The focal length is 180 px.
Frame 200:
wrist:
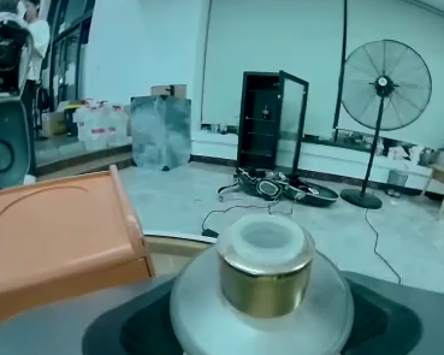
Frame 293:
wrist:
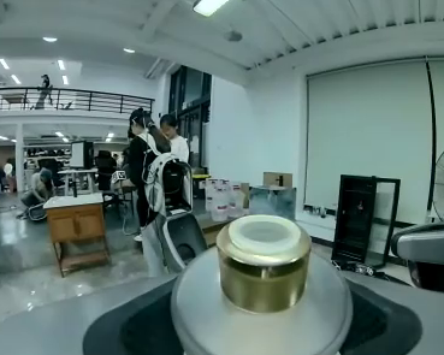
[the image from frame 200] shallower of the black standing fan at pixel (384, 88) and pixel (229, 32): black standing fan at pixel (384, 88)
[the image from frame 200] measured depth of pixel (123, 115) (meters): 2.47
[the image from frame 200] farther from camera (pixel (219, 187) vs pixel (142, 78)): pixel (142, 78)
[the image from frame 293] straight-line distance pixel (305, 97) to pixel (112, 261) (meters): 3.63
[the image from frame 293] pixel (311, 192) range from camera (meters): 2.67
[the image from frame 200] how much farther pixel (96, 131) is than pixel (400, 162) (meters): 0.57
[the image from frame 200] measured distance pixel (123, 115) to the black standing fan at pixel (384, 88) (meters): 3.09
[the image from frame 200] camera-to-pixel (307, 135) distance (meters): 2.10
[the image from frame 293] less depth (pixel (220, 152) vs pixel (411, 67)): pixel (411, 67)
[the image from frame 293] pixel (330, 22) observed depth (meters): 1.62
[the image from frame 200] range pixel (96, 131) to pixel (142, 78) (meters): 1.05
